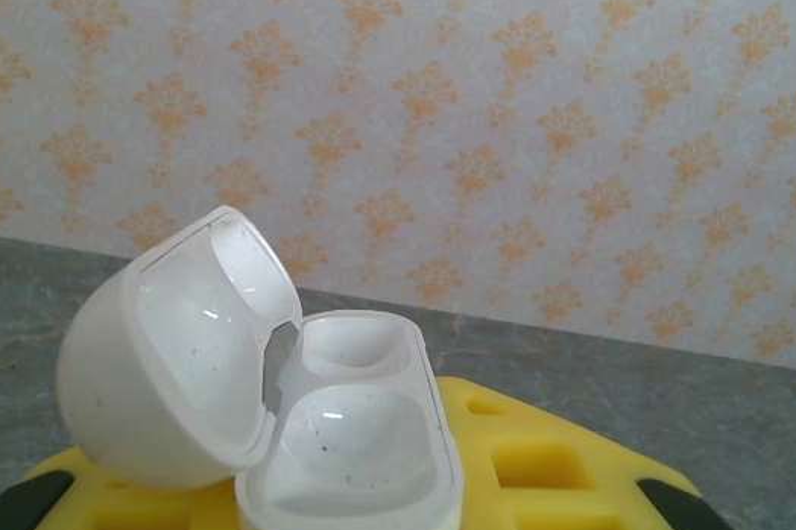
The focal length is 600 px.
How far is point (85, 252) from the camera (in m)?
0.561
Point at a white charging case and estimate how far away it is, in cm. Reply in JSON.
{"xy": [195, 381], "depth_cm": 5.9}
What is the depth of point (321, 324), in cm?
9.0
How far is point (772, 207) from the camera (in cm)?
62.0
